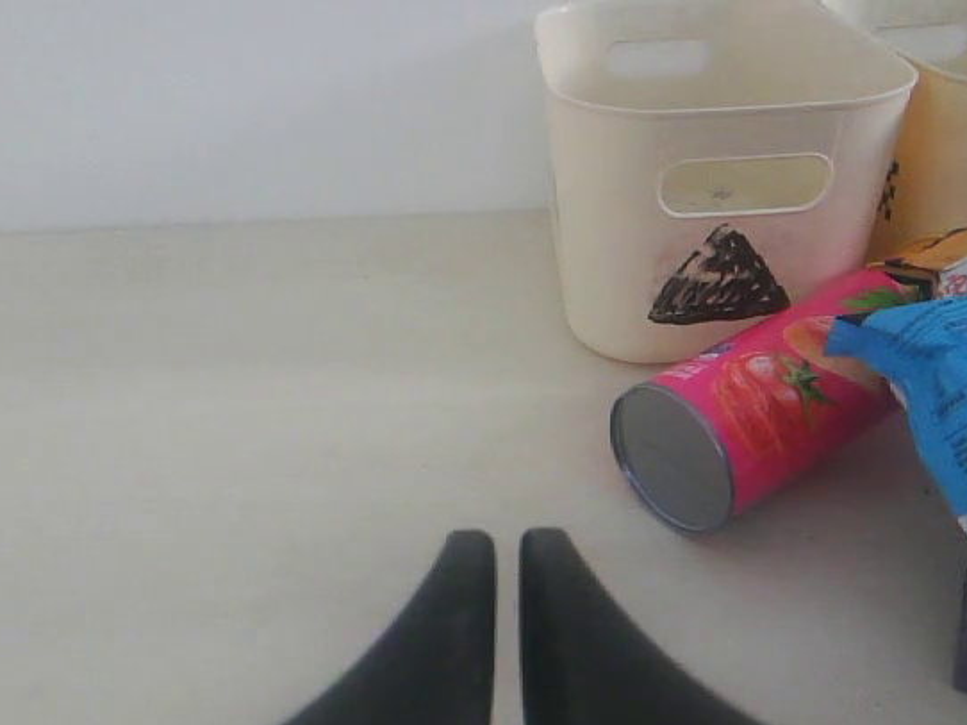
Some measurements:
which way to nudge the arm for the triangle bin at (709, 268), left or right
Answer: right
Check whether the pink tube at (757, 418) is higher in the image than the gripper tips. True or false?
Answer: True
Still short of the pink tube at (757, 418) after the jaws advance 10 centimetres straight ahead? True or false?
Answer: True
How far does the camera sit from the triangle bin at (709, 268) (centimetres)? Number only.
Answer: 44.5
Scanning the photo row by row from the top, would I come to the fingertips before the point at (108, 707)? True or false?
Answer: True
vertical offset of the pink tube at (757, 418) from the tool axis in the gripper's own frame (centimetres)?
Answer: down: 6.1
